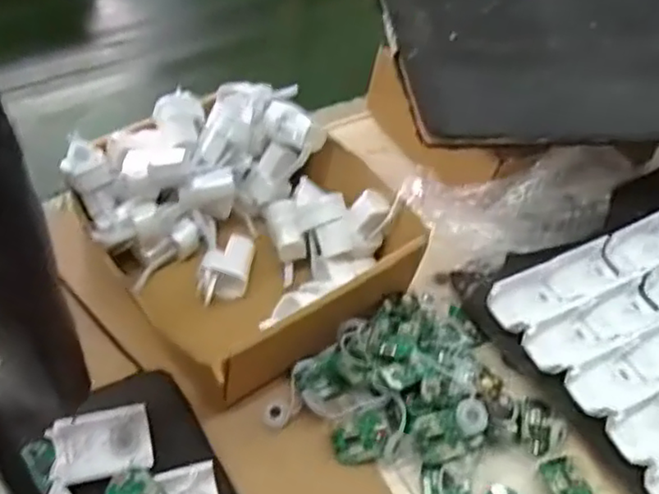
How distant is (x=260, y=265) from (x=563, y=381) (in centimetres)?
22.2

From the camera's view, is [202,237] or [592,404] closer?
[592,404]

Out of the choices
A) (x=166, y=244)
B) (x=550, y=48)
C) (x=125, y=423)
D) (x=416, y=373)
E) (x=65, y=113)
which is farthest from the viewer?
(x=65, y=113)

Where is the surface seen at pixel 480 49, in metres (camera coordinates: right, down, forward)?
(0.115, -0.154, 0.524)

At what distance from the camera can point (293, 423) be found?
0.422 meters

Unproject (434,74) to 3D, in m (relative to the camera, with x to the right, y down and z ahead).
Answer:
(0.076, -0.130, 0.499)

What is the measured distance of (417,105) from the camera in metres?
0.483

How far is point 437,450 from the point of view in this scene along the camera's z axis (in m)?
0.412

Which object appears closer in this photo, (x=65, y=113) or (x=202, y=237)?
(x=202, y=237)

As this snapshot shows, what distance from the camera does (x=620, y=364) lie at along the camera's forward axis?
0.464 meters

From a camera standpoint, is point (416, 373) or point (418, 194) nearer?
point (416, 373)

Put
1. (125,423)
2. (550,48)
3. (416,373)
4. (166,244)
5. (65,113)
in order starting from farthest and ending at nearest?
(65,113) → (550,48) → (166,244) → (416,373) → (125,423)

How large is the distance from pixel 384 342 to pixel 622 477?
0.164m

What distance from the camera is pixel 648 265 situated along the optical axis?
517 millimetres

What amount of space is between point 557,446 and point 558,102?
243 millimetres

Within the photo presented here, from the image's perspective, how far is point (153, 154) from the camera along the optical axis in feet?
1.479

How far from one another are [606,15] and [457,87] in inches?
6.73

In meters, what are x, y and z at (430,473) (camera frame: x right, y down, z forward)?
(0.059, 0.137, 0.413)

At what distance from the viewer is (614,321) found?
0.482 metres

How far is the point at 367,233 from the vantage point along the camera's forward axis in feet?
1.583

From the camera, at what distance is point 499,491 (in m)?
0.415

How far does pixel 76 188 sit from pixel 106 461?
0.611 feet

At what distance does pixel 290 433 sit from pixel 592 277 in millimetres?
249
